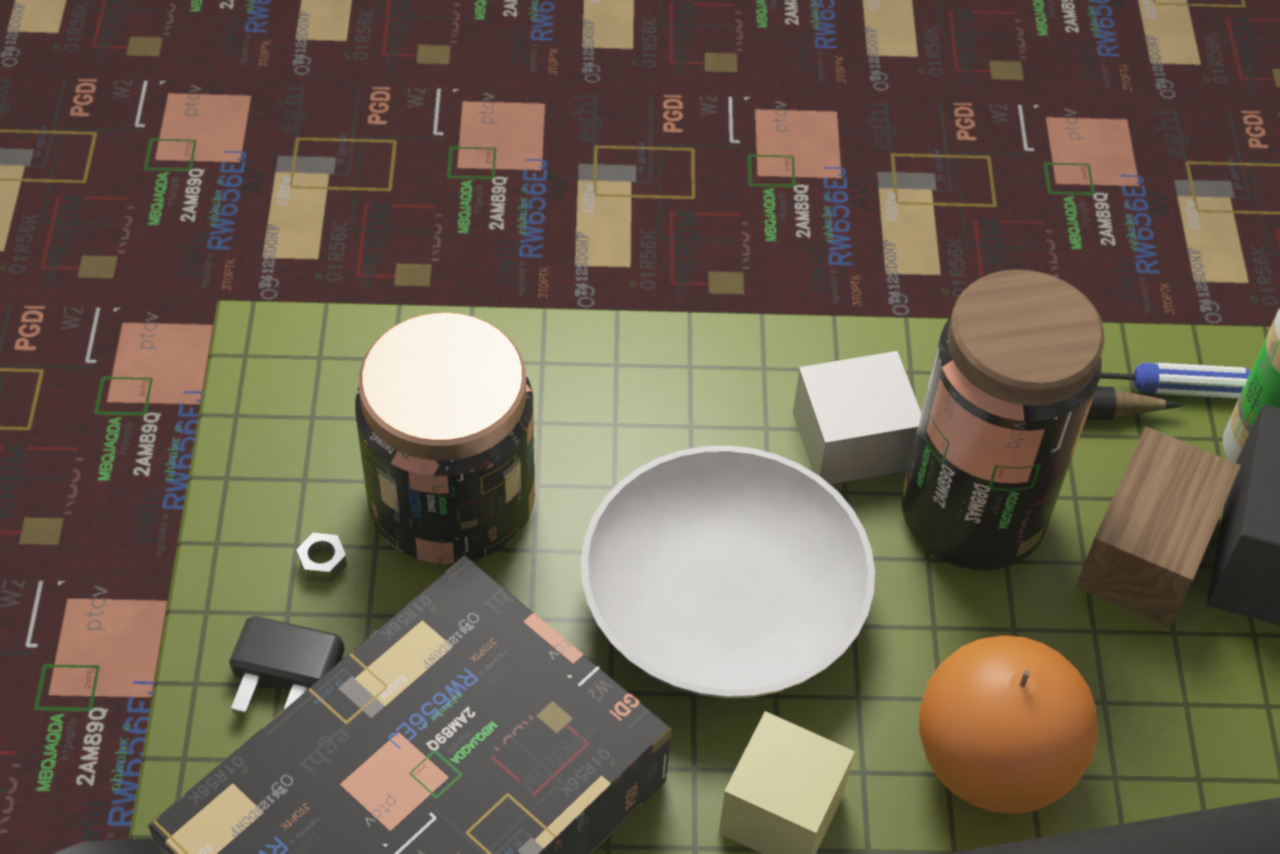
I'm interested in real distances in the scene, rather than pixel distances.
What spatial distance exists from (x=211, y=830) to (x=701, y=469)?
27.9 centimetres

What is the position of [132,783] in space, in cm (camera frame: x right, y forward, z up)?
(-41.4, 166.3, -29.1)

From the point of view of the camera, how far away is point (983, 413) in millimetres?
844

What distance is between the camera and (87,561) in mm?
1785

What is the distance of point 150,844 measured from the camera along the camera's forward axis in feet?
1.101

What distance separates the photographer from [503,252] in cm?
200.9

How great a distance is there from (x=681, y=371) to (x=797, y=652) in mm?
169

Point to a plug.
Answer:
(281, 658)

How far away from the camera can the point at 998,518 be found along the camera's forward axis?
0.899 metres

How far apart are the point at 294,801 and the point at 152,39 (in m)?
1.519

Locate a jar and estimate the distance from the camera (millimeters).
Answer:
(446,437), 857 millimeters

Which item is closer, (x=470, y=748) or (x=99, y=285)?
(x=470, y=748)

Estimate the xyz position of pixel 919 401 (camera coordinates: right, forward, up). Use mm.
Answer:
(137, 997, 12)

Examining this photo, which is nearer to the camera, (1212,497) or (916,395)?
(1212,497)

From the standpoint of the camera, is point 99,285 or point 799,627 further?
point 99,285

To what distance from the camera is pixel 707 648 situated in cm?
90.7

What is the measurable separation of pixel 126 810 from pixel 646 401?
0.843 m

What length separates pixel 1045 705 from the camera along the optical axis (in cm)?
82.5

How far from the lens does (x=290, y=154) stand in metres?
2.076
